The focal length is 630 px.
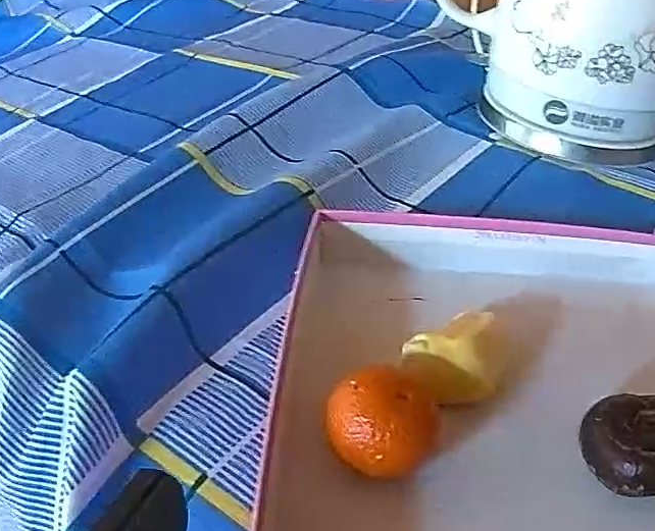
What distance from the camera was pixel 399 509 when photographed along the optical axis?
20.2 cm

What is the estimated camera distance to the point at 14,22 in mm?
657

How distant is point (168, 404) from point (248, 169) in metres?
0.183

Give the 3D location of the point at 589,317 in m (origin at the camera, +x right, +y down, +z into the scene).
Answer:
(0.122, 0.024, 0.276)

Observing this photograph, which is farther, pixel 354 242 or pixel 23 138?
pixel 23 138

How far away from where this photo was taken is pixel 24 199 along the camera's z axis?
369 mm

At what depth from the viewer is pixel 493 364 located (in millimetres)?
231

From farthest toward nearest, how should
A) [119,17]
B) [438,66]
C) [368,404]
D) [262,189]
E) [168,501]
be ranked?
1. [119,17]
2. [438,66]
3. [262,189]
4. [368,404]
5. [168,501]

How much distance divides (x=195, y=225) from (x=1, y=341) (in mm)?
126

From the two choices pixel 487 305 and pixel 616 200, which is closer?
pixel 487 305

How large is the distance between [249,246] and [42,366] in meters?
0.112

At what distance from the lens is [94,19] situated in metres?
0.662

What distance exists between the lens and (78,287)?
0.296 meters

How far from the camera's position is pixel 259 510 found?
173mm

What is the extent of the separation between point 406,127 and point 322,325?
20.4 centimetres

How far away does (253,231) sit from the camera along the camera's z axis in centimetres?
30.2

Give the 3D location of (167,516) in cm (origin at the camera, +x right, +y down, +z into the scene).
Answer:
(-2.9, 4.3, 10.2)

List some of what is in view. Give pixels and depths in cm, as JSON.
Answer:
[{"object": "white ceramic kettle", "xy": [585, 29], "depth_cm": 35.9}, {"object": "yellow fruit", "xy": [457, 357], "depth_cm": 22.3}, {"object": "pink-rimmed white box", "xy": [289, 355], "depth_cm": 23.2}, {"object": "dark brown fruit", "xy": [638, 443], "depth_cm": 19.1}]
